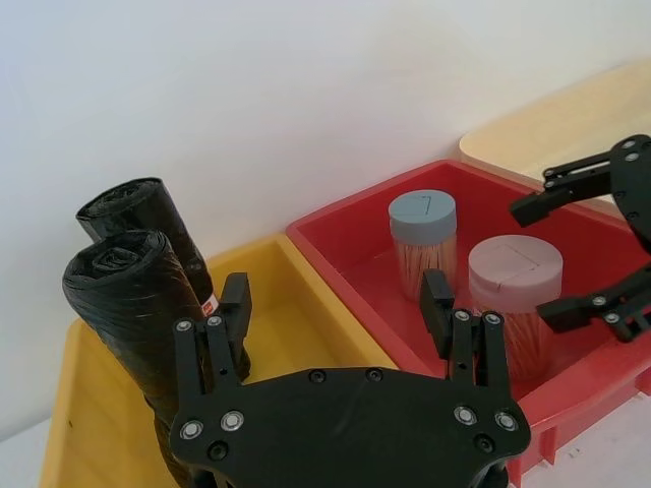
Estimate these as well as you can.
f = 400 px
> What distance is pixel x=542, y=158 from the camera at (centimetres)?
48.8cm
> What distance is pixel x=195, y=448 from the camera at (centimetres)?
9.3cm
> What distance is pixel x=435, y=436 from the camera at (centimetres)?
9.3cm
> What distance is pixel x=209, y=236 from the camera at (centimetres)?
34.9cm
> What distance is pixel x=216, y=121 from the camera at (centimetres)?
30.8cm
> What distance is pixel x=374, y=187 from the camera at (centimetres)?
39.9cm
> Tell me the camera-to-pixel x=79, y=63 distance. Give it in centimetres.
26.1cm
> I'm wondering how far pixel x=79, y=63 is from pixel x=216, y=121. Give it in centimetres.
9.4cm
